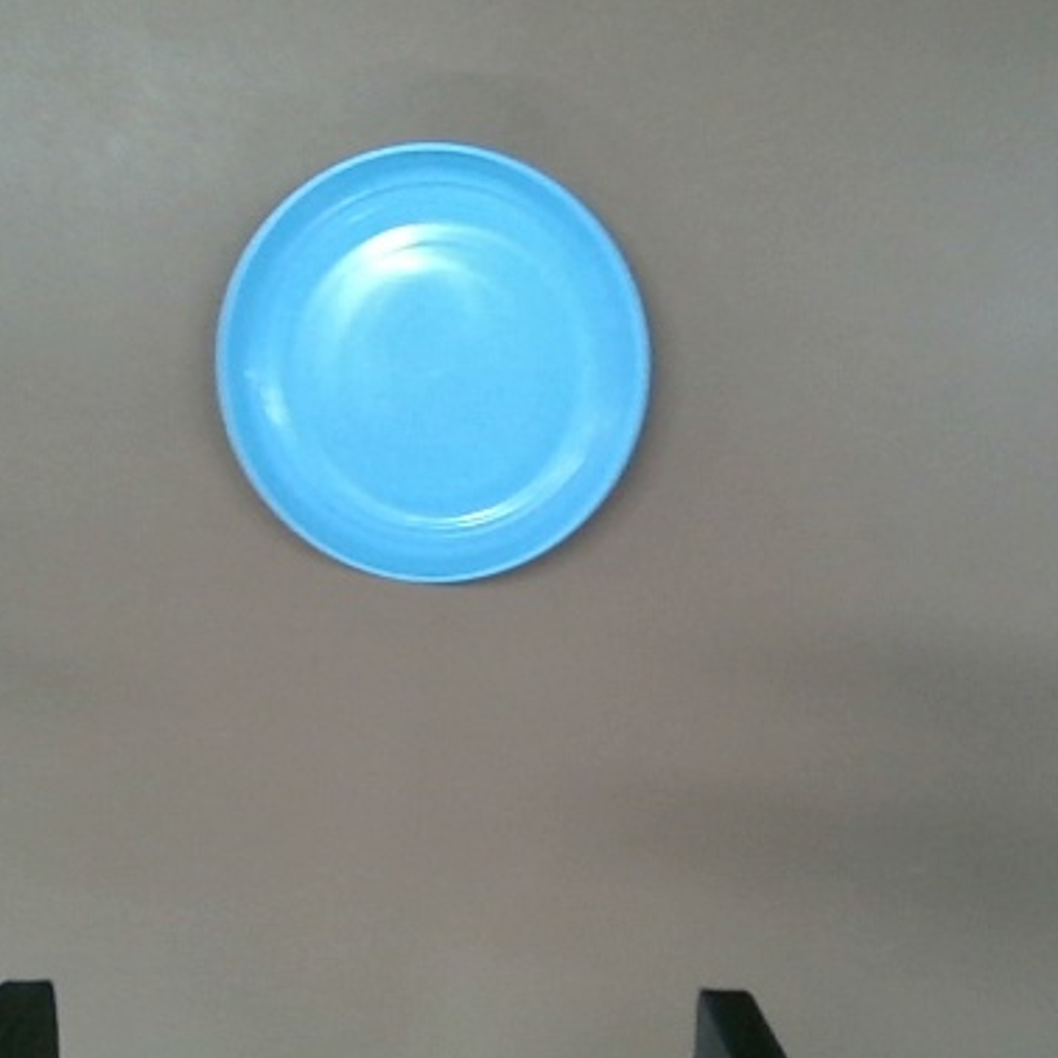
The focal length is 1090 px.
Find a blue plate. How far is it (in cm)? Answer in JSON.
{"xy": [435, 345], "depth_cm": 51.7}
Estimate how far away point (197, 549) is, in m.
0.56
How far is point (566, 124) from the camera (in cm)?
49.3
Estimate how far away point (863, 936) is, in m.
0.57
